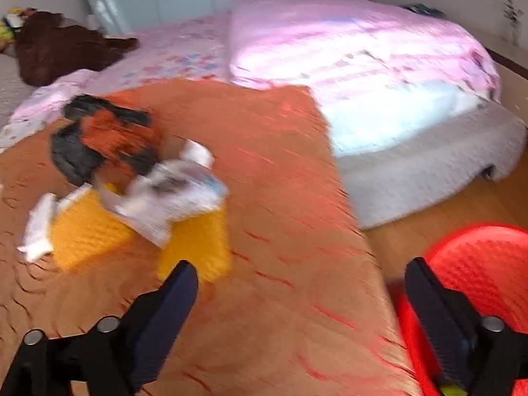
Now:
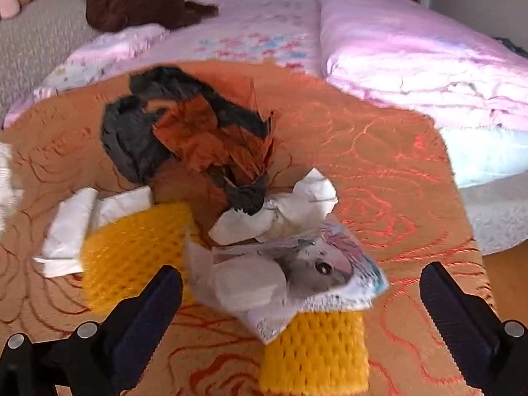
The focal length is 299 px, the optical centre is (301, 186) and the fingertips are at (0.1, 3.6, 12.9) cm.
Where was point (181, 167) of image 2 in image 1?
[109, 167]
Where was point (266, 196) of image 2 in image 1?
[158, 163]
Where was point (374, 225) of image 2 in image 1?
[242, 169]
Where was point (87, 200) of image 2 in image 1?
[49, 201]
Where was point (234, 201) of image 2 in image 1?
[134, 168]
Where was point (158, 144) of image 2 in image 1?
[89, 152]
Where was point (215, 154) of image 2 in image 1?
[115, 139]
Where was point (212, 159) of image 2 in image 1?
[116, 144]
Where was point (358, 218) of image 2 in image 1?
[230, 167]
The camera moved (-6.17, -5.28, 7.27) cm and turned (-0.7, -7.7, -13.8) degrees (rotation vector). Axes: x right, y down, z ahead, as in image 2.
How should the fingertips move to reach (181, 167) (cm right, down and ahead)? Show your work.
Same point in image 1: (109, 167)
Lens distortion: too large to triangulate
Estimated depth: about 23.1 cm
Right of the camera: about -9.8 cm
Down from the camera: about -1.5 cm
Offset = (right, down, depth) - fingertips = (-9.8, -1.5, 23.1) - (0.1, 3.6, 12.9) = (-9.9, -5.1, 10.2) cm
Between the fingers? no
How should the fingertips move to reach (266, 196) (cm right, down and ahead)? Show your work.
Same point in image 1: (158, 163)
Lens distortion: too large to triangulate
Estimated depth: about 17.4 cm
Right of the camera = (x - centre x) * depth / focal length = (266 - 301) * 17.4 / 299 = -2.0 cm
Down from the camera = (y - centre y) * depth / focal length = (196 - 186) * 17.4 / 299 = 0.6 cm
Offset = (right, down, depth) - fingertips = (-2.0, 0.6, 17.4) - (0.1, 3.6, 12.9) = (-2.1, -3.0, 4.5) cm
Between the fingers? no
